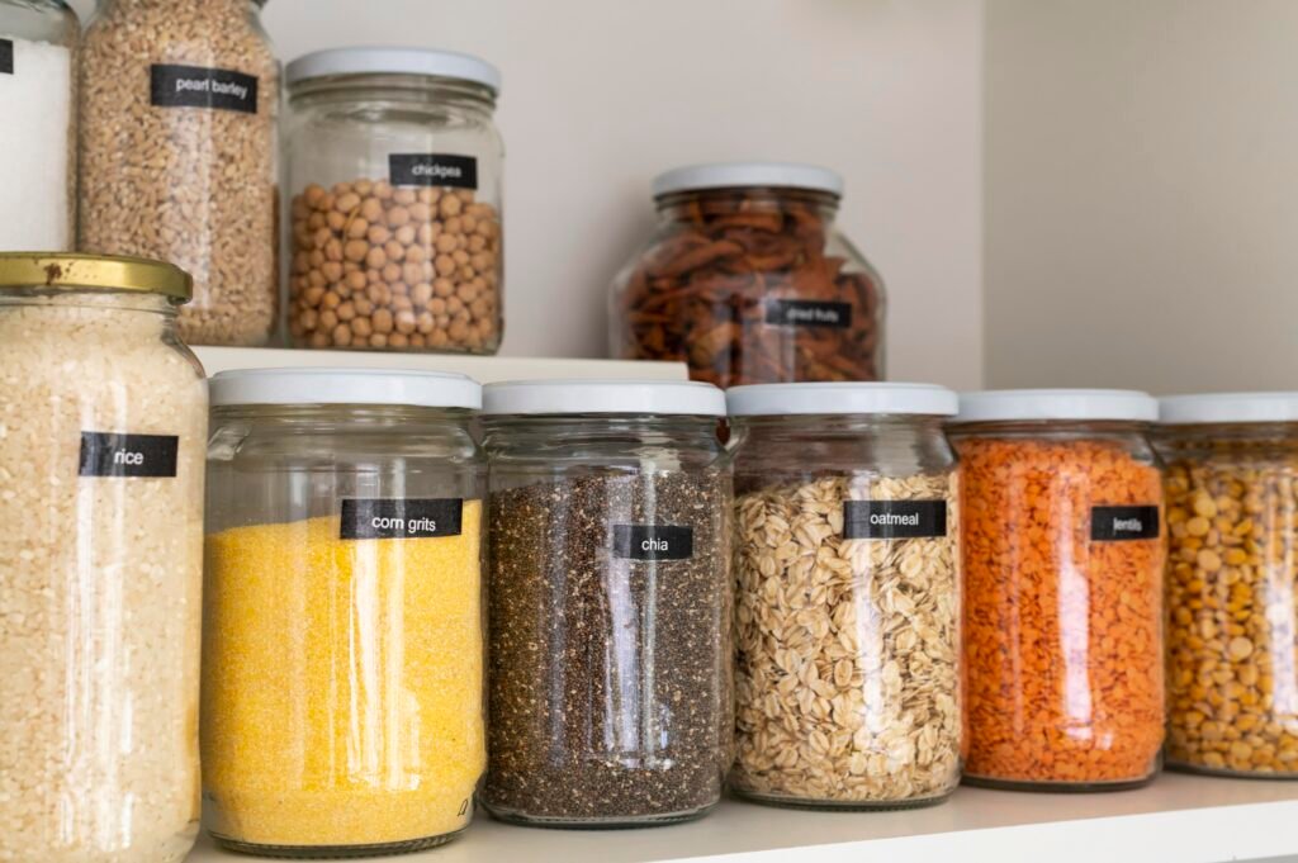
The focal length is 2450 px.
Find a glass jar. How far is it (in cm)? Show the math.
Location: (342, 610)
Edges: (339, 856), (346, 373)
Size in the image = sqrt((346 - 339)**2 + (856 - 373)**2) = 483 px
True size ~ 16.4 cm
Distance = focal length * true size / size in the image = 2450 * 16.4 / 483 = 83.2 cm
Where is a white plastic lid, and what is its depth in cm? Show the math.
Location: (344, 387)
Edges: (209, 384), (482, 389)
Size in the image = sqrt((482 - 209)**2 + (389 - 384)**2) = 273 px
True size ~ 9.2 cm
Distance = focal length * true size / size in the image = 2450 * 9.2 / 273 = 82.6 cm
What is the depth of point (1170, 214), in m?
1.119
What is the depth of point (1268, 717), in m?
0.967
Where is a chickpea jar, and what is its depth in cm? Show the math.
Location: (394, 202)
Edges: (387, 48), (402, 349)
Size in the image = sqrt((402 - 387)**2 + (349 - 48)**2) = 301 px
True size ~ 11.9 cm
Distance = focal length * true size / size in the image = 2450 * 11.9 / 301 = 96.9 cm
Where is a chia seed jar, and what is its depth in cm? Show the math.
Location: (606, 603)
Edges: (606, 382), (606, 825)
Size in the image = 825 - 382 = 443 px
True size ~ 15.8 cm
Distance = focal length * true size / size in the image = 2450 * 15.8 / 443 = 87.4 cm
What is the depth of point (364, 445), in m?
0.840
